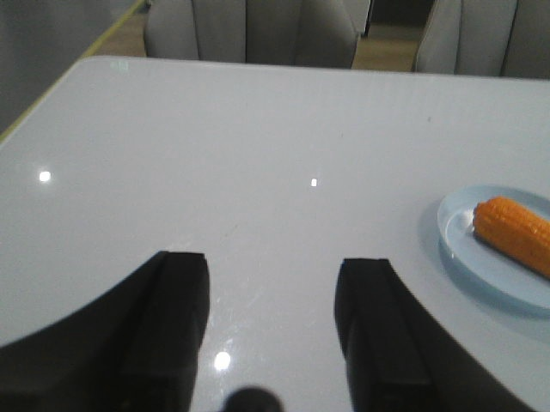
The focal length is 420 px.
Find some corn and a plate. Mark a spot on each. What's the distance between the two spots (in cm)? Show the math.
Corn: pixel (507, 225), depth ≈ 44.3 cm
Plate: pixel (501, 272), depth ≈ 43.5 cm
Offset in the image plane ≈ 4.9 cm
Depth offset = 44.3 − 43.5 = 0.8 cm
Distance = √(offset in the image plane² + depth offset²) = √(4.9² + 0.8²) = 5.0 cm
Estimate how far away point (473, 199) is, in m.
0.53
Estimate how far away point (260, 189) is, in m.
0.53
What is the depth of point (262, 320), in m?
0.38
